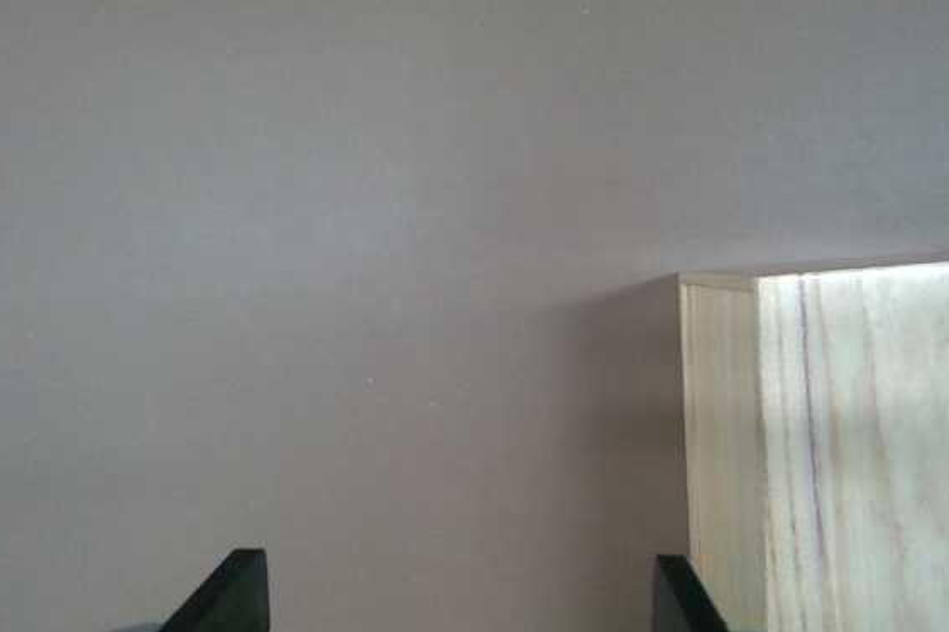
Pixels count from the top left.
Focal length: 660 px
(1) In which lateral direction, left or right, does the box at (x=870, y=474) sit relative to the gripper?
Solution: right
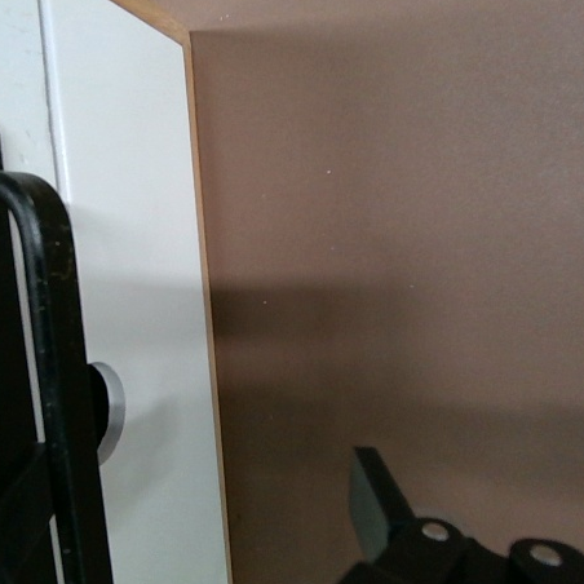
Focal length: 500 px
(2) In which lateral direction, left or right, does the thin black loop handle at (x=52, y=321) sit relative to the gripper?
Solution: left
